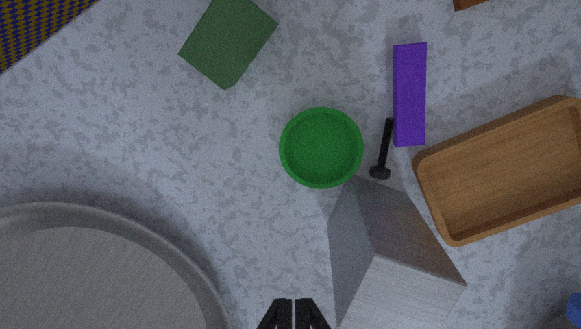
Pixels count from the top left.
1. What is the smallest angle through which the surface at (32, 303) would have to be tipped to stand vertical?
90°.
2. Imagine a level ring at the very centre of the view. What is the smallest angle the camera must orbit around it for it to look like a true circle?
18°.
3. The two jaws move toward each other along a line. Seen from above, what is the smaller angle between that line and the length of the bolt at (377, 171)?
83°.
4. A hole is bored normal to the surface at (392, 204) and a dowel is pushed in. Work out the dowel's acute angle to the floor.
0°.
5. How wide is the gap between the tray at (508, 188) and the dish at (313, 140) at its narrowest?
4 centimeters.
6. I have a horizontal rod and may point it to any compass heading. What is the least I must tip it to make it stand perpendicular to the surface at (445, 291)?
90°.
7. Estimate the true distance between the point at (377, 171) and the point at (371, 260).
10 centimeters.
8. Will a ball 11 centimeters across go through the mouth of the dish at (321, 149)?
No.
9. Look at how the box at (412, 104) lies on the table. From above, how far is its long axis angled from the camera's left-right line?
85°.
